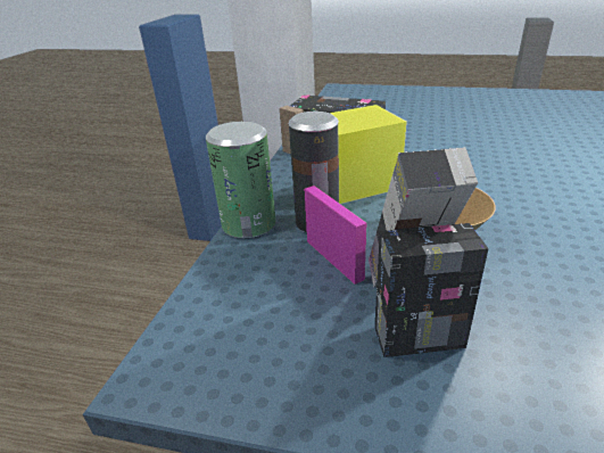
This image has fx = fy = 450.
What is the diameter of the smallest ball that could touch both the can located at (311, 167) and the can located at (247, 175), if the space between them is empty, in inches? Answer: 1.0 in.
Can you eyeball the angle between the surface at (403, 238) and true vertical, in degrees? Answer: 90°.
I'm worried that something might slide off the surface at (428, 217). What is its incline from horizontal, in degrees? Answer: 63°.
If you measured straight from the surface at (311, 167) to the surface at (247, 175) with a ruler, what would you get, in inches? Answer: 2.7 in.
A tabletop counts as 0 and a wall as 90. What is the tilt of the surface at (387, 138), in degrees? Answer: 90°.
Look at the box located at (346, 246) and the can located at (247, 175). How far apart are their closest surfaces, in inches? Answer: 2.0 in.
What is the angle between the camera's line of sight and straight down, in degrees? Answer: 58°.
